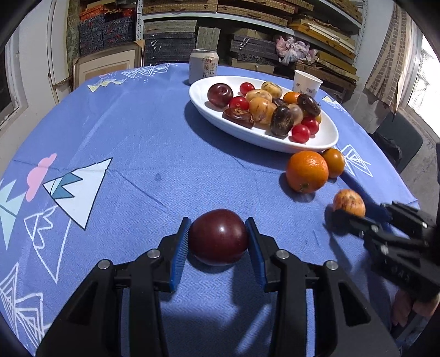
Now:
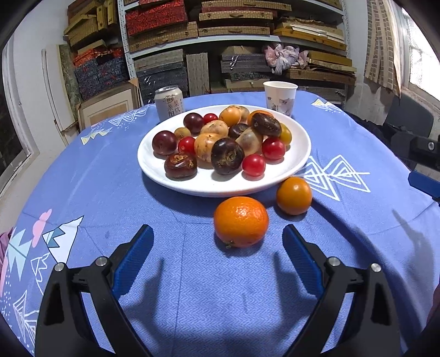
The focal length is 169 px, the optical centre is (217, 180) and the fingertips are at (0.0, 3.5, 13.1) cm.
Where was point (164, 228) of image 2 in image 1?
[232, 173]
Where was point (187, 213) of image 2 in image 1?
[251, 162]
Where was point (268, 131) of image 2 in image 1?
[313, 110]
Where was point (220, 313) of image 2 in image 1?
[300, 250]
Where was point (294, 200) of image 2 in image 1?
[333, 165]
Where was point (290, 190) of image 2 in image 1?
[332, 157]
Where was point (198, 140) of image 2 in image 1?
[257, 101]
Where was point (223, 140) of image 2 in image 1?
[282, 106]
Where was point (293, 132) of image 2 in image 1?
[322, 116]
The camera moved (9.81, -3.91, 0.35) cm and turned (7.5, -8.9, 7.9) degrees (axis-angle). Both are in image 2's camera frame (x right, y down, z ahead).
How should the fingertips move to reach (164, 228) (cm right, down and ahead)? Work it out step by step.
In image 1: (232, 173)
Lens distortion: small
Corrected for the turn = (232, 173) rotated by (-7.5, 8.9, -7.9) degrees = (259, 191)
Disparity in x = 259 - 164 = 95 px
Pixels from centre = 259 - 217 = 42 px
Depth = (focal length × move right - pixels from centre × move ahead) / disparity = (169 × 9.81 - 42 × 0.35) / 95 = (1657.89 - 14.7) / 95 = 1643.19 / 95 = 17.3 cm
Right of the camera ≈ -5.8 cm
Down from the camera ≈ 5.2 cm
From the fingertips = (right, down, depth) - fingertips = (-5.8, 5.2, 17.3) - (0.0, 3.5, 13.1) = (-5.8, 1.7, 4.2) cm
If I closed now, would that point be between the fingertips? no
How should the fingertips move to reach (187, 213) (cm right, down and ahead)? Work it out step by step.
In image 1: (251, 162)
Lens distortion: small
Corrected for the turn = (251, 162) rotated by (-7.5, 8.9, -7.9) degrees = (278, 177)
Disparity in x = 278 - 187 = 91 px
Pixels from centre = 278 - 217 = 61 px
Depth = (focal length × move right - pixels from centre × move ahead) / disparity = (169 × 9.81 - 61 × 0.35) / 91 = (1657.89 - 21.35) / 91 = 1636.54 / 91 = 18.0 cm
Right of the camera = (x - centre x) × depth / focal length = (187 - 217) × 18.0 / 169 = -3.2 cm
Down from the camera = (y - centre y) × depth / focal length = (213 - 180) × 18.0 / 169 = 3.5 cm
From the fingertips = (right, down, depth) - fingertips = (-3.2, 3.5, 18.0) - (0.0, 3.5, 13.1) = (-3.2, 0.0, 4.9) cm
If I closed now, would that point be between the fingertips? no
